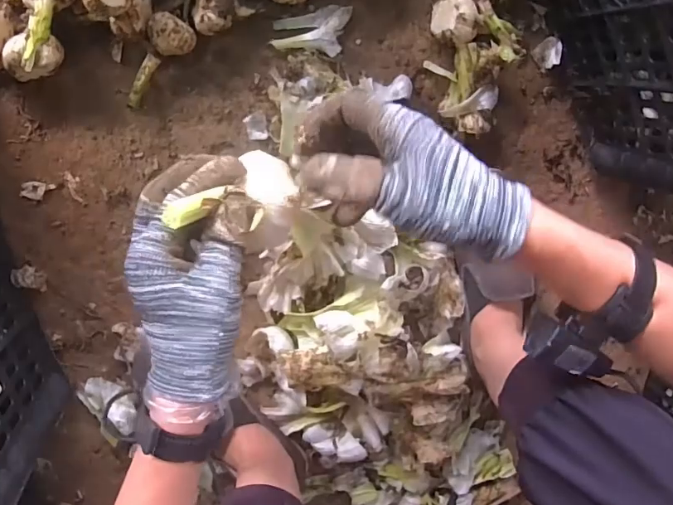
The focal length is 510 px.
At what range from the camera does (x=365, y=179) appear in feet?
0.855

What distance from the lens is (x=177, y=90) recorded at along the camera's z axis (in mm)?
450

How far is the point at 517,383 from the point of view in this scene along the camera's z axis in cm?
41.8

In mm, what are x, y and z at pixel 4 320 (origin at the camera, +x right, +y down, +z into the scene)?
(-327, 71, 427)

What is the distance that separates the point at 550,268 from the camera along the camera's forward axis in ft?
0.899

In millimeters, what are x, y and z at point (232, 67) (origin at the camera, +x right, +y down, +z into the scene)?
(-95, -176, 455)

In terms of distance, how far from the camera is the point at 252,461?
47.3cm

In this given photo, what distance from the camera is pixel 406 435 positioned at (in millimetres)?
562

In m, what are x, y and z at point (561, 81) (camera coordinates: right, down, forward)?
(0.256, -0.184, 0.506)

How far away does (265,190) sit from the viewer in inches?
11.50

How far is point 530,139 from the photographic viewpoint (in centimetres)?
52.8

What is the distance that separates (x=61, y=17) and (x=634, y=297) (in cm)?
53.3

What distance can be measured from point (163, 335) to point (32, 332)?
0.997 feet

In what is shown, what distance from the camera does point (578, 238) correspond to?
278mm
